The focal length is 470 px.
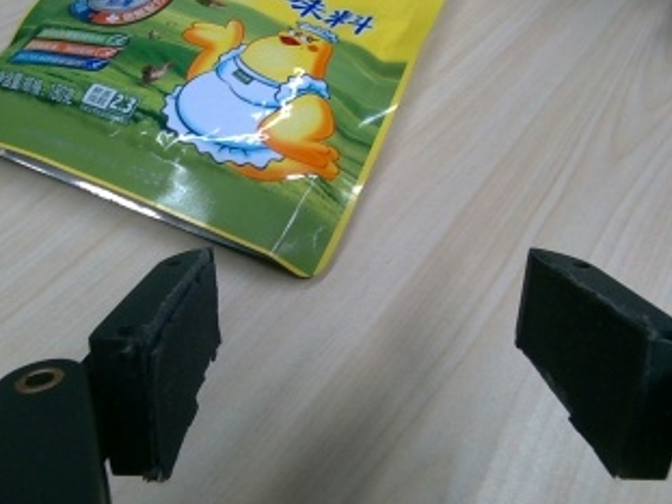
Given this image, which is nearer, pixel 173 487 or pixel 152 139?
pixel 173 487

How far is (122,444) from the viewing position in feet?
0.220

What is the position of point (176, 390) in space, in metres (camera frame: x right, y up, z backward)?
(-0.025, -0.022, -0.074)

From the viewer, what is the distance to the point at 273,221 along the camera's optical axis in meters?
0.148

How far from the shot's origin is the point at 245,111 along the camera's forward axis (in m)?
0.158

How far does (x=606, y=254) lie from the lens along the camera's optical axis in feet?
0.551

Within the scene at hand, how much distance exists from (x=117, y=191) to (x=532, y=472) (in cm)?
14.7

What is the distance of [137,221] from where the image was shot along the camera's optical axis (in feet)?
0.512

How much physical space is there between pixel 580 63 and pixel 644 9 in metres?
0.069

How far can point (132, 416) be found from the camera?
0.216ft

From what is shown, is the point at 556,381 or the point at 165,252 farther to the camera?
the point at 165,252

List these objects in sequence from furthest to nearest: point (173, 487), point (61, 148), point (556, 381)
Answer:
point (61, 148) > point (173, 487) > point (556, 381)

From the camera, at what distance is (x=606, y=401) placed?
0.074 metres

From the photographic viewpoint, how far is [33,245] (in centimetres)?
14.8

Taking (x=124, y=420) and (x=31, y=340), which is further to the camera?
(x=31, y=340)

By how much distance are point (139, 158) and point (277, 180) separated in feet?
0.147

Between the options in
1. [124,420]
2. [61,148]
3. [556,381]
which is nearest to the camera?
[124,420]

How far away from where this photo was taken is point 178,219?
147mm

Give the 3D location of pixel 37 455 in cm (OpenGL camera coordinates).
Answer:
(-3.2, -2.2, -5.0)

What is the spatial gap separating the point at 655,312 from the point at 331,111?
123 mm

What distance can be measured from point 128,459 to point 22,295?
0.098m

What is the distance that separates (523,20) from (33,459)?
0.261 metres

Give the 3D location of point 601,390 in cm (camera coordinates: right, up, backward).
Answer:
(4.2, -2.2, -7.4)
